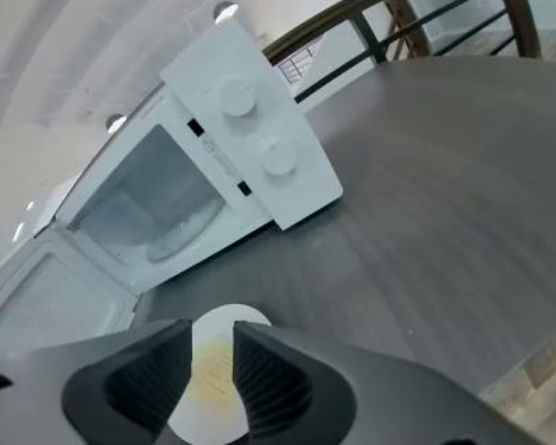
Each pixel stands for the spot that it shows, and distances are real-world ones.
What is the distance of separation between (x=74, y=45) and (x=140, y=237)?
12.944 feet

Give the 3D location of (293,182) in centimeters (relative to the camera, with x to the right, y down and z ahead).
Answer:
(1.9, -4.9, 26.1)

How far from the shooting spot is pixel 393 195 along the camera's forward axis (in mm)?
261

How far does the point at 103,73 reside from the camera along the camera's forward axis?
8.331ft

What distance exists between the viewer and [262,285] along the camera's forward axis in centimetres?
27.0

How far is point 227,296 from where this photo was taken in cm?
28.4

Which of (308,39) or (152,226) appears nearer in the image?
(152,226)

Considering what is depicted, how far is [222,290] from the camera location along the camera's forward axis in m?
0.299

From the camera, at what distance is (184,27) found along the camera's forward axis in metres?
3.107

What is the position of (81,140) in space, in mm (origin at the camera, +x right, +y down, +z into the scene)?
(-4090, -1848, 3070)

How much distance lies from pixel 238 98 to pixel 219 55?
49 mm

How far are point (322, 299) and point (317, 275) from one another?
0.103ft

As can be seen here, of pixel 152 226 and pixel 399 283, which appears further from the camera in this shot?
pixel 152 226

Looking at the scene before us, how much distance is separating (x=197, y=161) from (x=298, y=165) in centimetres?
13.0

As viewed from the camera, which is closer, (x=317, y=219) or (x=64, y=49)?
(x=317, y=219)

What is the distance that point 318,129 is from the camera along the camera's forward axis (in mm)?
555

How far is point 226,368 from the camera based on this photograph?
0.649ft
